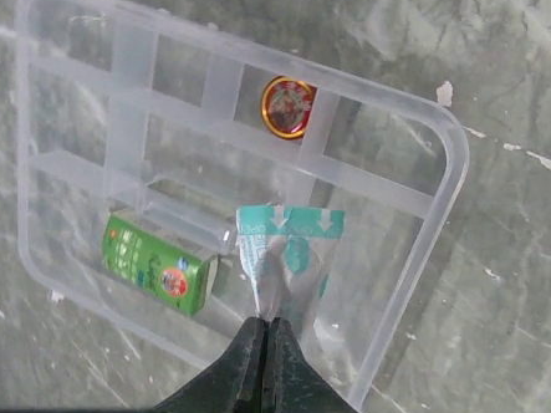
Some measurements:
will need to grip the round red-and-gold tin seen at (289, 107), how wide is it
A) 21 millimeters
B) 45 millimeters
A
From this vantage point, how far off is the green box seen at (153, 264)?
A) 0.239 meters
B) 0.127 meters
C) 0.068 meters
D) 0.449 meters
A
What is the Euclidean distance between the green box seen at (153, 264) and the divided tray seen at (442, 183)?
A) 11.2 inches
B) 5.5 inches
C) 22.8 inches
B
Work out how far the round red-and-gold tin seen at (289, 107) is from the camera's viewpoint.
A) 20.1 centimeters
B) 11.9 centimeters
A
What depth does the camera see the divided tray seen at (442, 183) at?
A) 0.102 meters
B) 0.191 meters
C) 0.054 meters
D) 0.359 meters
B
